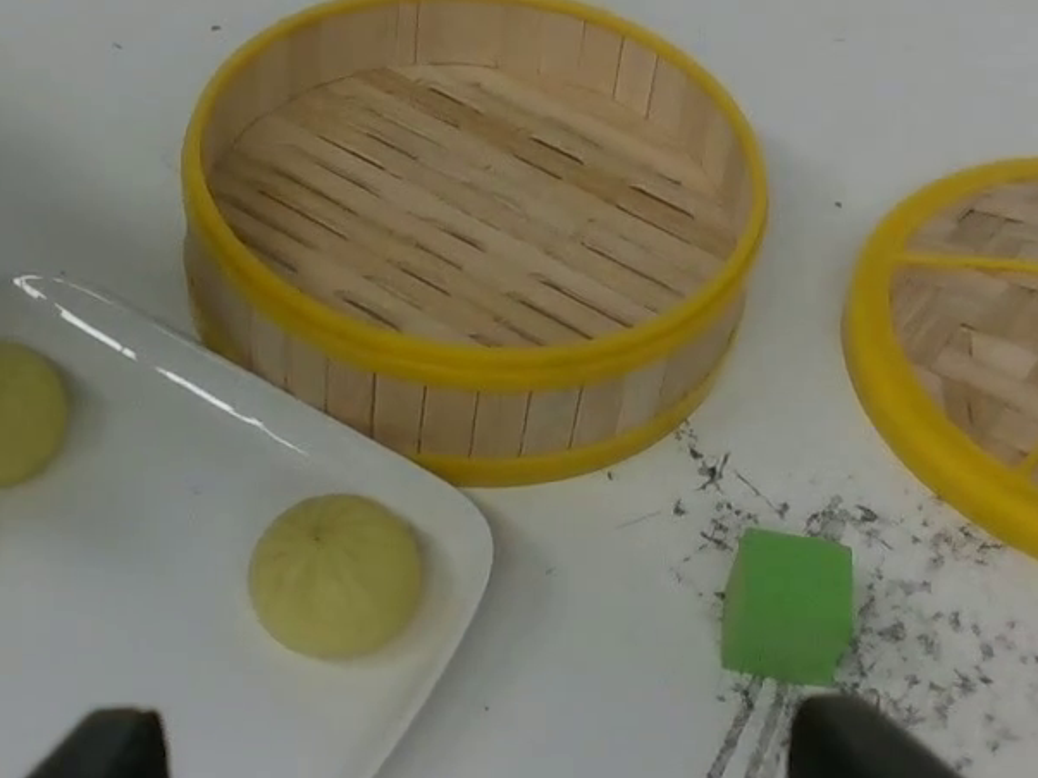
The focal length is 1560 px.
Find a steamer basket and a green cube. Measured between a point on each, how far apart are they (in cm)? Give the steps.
Steamer basket: at (475, 202), depth ~ 62.7 cm
Green cube: at (789, 594), depth ~ 49.7 cm
Offset in the image plane ~ 17.1 cm
Depth offset = 62.7 - 49.7 = 13.0 cm
Total distance = sqrt(offset in the image plane**2 + depth offset**2) = sqrt(17.1**2 + 13.0**2) = 21.5 cm
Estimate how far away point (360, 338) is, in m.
0.525
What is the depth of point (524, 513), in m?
0.556
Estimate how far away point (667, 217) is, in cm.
62.6
